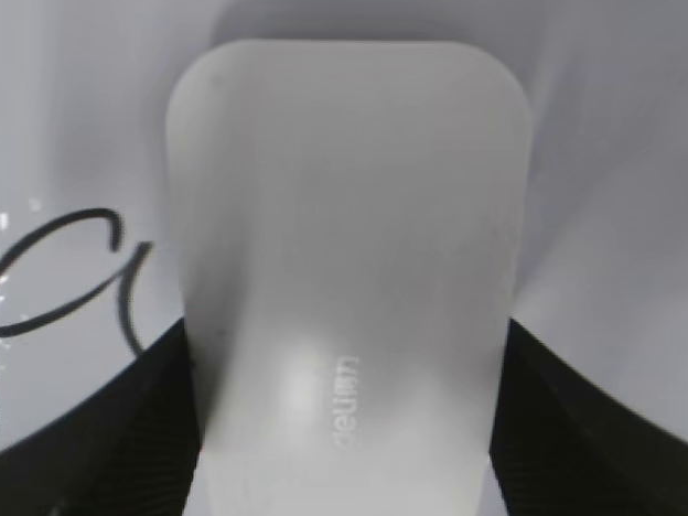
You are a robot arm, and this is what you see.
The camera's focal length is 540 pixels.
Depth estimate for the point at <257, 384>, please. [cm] 11.1
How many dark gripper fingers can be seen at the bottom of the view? There are two dark gripper fingers.
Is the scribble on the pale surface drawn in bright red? No, the scribble is black.
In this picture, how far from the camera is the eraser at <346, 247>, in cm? 10.1
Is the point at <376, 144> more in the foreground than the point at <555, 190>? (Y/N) Y
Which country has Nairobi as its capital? Kenya
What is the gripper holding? A grey rounded block, probably a whiteboard eraser
